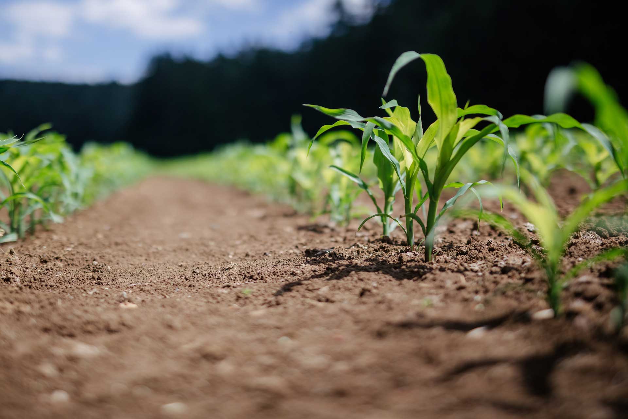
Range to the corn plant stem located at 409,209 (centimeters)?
Roughly 67.2 cm from the viewpoint.
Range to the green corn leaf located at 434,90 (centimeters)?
Roughly 55.8 cm from the viewpoint.
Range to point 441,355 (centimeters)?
Roughly 40.9 cm from the viewpoint.
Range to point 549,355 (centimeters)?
Roughly 38.9 cm from the viewpoint.
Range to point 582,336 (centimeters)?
Roughly 40.1 cm from the viewpoint.
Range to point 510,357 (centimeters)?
Roughly 39.5 cm from the viewpoint.
